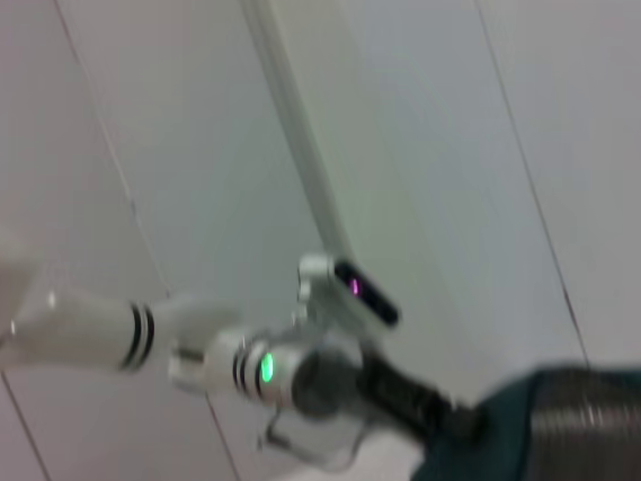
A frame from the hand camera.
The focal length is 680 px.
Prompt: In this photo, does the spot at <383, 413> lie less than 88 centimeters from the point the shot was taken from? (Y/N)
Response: Y

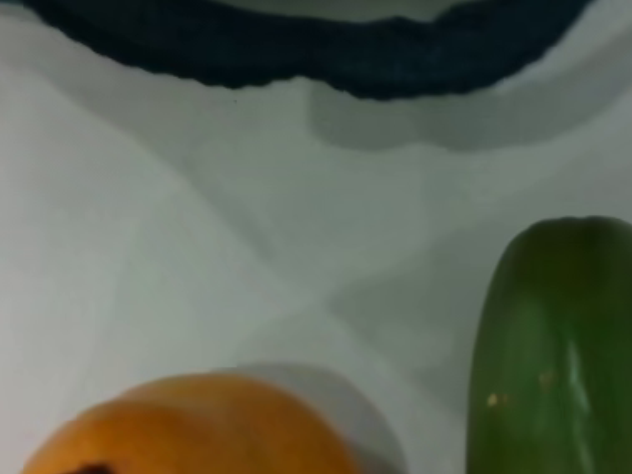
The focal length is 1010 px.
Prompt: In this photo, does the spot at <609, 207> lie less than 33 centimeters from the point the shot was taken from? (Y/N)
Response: Y

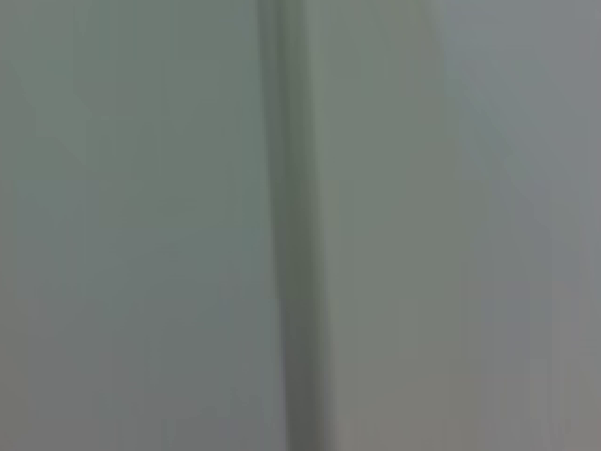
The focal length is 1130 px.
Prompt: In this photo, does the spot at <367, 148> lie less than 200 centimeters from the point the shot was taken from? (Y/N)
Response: Y

